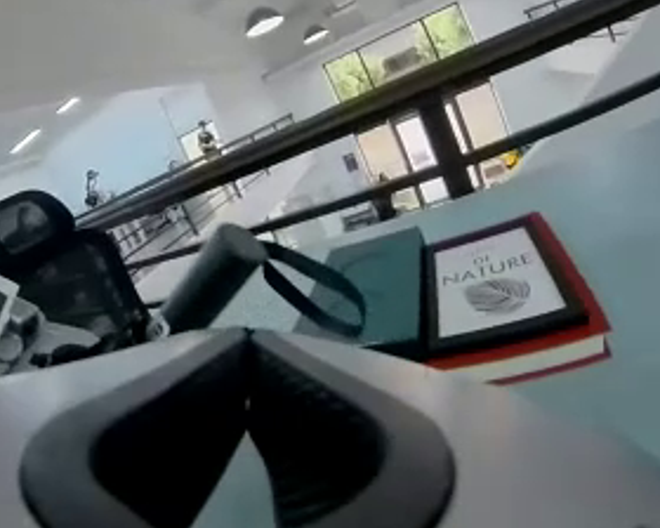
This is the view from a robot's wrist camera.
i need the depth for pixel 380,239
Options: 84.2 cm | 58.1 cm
58.1 cm
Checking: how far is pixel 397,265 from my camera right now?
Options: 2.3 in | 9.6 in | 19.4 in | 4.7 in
19.4 in
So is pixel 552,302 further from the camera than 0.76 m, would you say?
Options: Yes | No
No
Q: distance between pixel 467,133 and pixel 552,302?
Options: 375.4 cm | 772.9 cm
772.9 cm
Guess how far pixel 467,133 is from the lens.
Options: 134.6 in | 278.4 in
278.4 in
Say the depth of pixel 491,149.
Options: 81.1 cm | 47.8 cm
81.1 cm
